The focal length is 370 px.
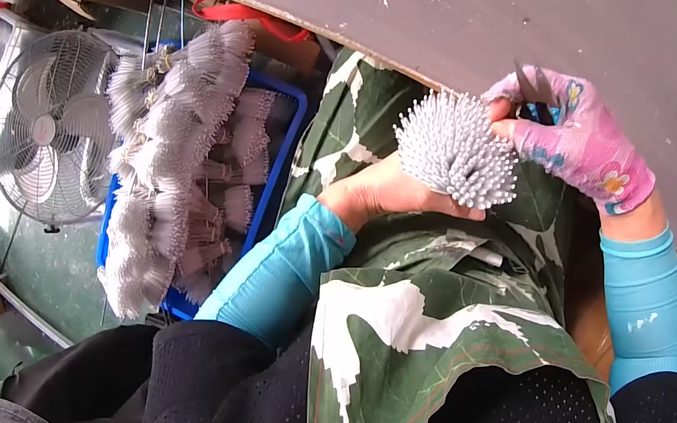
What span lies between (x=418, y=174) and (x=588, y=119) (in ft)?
0.416

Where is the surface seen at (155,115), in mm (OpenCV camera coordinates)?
(-328, -168, 586)

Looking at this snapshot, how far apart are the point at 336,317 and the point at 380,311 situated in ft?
0.086

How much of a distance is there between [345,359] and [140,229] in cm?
59.2

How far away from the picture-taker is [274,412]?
0.621 ft

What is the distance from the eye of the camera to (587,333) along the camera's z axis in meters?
0.455

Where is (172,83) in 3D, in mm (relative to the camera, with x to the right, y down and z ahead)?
(-293, -217, 570)

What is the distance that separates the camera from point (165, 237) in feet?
2.210

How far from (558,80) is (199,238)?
0.744m

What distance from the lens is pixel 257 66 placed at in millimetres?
918

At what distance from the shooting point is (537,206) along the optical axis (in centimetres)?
38.3

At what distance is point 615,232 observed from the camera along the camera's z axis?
232mm

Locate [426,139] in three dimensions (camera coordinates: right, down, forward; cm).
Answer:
(6.2, -5.2, 25.9)

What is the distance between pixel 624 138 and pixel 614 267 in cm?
11.2

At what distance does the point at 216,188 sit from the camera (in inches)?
31.35

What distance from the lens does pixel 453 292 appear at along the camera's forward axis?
273 millimetres

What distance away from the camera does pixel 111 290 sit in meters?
0.640

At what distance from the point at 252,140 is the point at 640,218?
687mm
